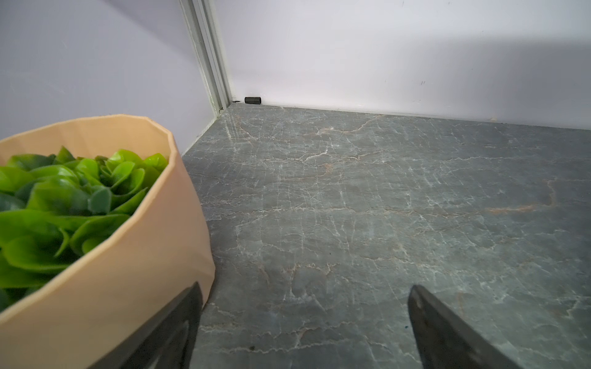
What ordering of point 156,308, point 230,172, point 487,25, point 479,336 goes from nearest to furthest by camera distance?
point 479,336 → point 156,308 → point 230,172 → point 487,25

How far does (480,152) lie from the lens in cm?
30.0

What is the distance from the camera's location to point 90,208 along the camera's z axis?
94 mm

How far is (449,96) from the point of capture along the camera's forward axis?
14.98 inches

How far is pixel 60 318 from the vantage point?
74 mm

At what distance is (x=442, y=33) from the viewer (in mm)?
328

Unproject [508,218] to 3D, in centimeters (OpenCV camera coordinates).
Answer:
(22.4, 3.7, 22.2)

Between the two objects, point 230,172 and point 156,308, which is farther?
point 230,172

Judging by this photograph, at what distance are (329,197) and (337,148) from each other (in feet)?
0.310

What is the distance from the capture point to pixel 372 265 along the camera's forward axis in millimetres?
194

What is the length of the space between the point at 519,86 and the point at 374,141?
271 millimetres

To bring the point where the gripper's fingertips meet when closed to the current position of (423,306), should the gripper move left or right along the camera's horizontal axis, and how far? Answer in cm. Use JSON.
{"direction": "right", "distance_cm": 5.1}

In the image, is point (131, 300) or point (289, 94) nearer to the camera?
point (131, 300)

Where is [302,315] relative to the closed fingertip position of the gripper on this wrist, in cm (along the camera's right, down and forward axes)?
(0.3, 5.1, 7.4)

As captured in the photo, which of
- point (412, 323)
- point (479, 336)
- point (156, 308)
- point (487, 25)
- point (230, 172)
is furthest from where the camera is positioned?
point (487, 25)

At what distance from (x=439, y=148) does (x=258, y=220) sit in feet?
0.910

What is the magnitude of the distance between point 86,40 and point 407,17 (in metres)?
0.425

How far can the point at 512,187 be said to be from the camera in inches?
9.95

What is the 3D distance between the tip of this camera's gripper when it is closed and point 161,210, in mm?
76

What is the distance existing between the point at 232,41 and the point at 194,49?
71mm

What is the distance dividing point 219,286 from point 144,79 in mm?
292

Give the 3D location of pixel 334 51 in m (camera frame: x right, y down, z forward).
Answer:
(0.063, -0.220, 0.374)

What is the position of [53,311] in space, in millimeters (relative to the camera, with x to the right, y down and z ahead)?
(-84, 41, 71)

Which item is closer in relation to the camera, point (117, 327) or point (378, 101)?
point (117, 327)

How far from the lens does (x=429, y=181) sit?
0.865 feet

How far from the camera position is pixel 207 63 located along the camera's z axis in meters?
0.406

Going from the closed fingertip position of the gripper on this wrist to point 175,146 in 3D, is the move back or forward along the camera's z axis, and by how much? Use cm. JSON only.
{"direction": "forward", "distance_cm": 2.8}
